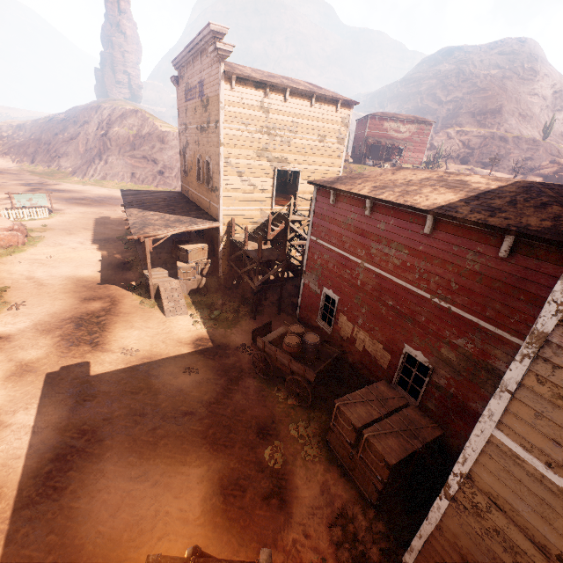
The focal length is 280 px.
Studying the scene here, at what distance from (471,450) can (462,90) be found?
85.3m

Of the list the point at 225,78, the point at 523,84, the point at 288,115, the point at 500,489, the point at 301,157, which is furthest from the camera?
the point at 523,84

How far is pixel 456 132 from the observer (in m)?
56.8

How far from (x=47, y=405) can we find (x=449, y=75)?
92463 mm

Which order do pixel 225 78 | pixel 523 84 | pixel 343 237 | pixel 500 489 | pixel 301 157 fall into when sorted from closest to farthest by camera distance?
1. pixel 500 489
2. pixel 343 237
3. pixel 225 78
4. pixel 301 157
5. pixel 523 84

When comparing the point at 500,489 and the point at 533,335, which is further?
the point at 500,489

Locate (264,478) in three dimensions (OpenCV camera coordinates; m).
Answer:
(-0.47, 5.37, 7.70)

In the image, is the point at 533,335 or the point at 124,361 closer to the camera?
the point at 533,335

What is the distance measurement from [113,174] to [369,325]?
5695 centimetres

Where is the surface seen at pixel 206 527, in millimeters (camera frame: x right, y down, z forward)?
(-1756, 5739, 6570)

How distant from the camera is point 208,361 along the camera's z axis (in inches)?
456

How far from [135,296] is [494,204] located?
16221 millimetres

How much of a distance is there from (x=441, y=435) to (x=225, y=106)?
1543 centimetres

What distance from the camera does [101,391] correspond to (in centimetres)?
977

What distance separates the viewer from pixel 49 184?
43.7 metres

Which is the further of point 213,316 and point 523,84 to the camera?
point 523,84

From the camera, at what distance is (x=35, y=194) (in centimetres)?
2720

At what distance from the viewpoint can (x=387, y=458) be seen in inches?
262

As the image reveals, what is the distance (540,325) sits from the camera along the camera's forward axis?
3.14 m

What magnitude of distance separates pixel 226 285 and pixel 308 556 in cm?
1338

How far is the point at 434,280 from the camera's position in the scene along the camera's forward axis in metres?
7.25

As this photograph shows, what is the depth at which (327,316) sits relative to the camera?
37.7 ft

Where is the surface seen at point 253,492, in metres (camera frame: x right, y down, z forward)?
(-0.72, 5.50, 7.34)
